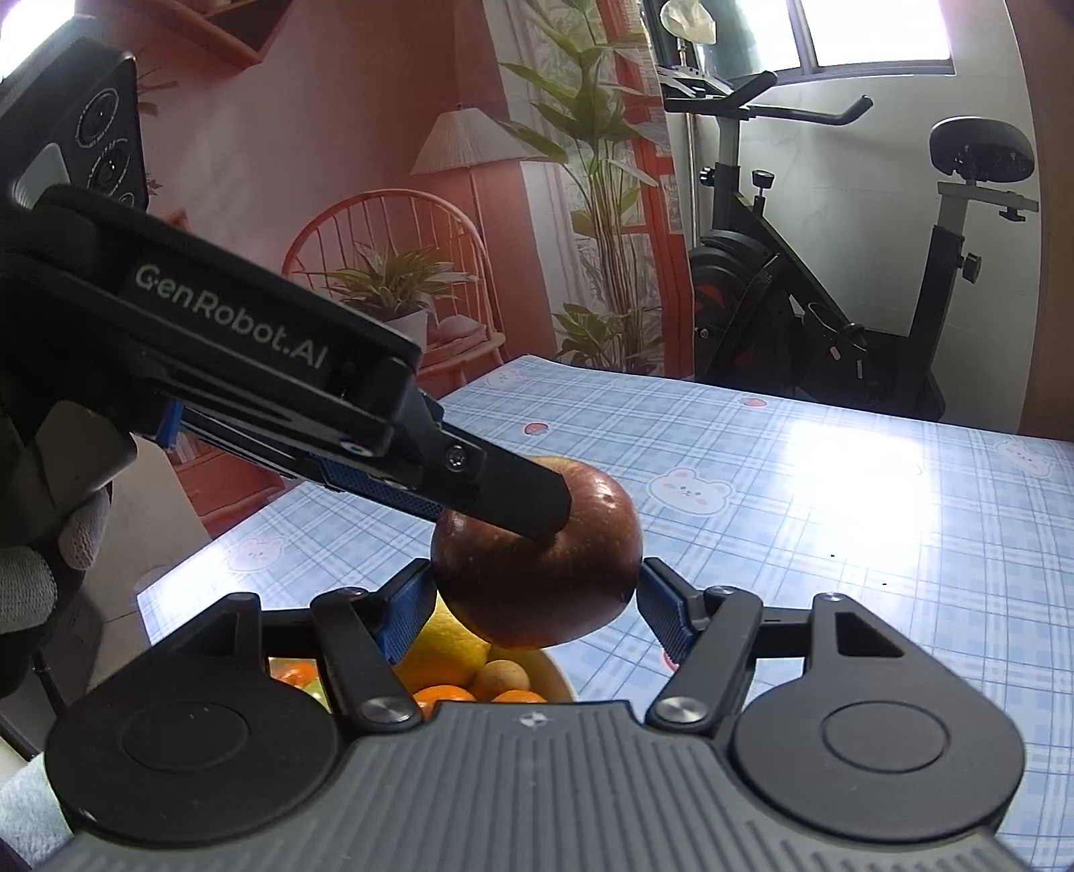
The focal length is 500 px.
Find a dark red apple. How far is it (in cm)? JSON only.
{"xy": [520, 591], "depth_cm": 11.7}
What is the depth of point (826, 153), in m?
0.975
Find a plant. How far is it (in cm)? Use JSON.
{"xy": [393, 283], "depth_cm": 88.6}
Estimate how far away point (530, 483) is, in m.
0.113
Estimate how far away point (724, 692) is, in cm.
6.0
